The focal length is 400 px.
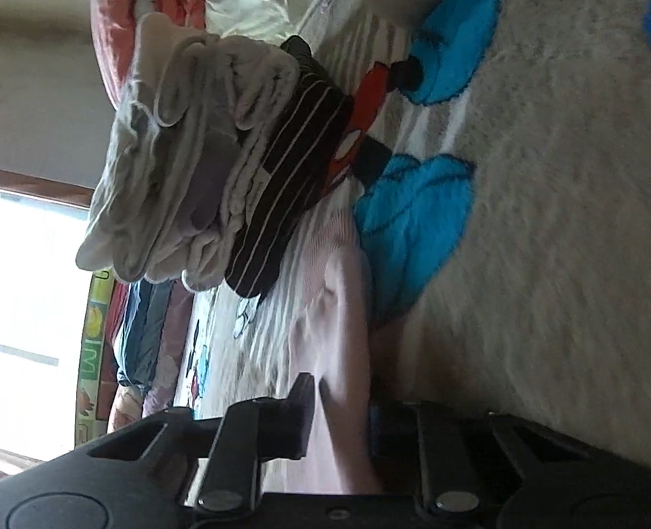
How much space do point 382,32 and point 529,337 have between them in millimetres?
208

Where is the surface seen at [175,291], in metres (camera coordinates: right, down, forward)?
(-0.450, 0.075, 1.135)

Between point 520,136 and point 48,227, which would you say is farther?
point 48,227

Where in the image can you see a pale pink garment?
(338, 331)

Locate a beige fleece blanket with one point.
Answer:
[606, 245]

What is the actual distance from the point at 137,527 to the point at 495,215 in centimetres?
10.7

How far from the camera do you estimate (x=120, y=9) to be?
571 millimetres

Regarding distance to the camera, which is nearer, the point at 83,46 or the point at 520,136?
the point at 520,136

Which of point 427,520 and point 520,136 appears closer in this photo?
point 427,520

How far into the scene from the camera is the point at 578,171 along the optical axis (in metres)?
0.077

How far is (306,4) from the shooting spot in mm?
452

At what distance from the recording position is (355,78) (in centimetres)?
23.8

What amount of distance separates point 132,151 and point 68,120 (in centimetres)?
160.4

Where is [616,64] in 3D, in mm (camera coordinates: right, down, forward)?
(69, -50, 68)

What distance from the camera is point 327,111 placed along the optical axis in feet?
0.795

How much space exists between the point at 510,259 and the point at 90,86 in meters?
1.915

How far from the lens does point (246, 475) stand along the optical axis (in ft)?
0.215

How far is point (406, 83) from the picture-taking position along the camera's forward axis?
168 millimetres

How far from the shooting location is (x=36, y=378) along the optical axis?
56.09 inches
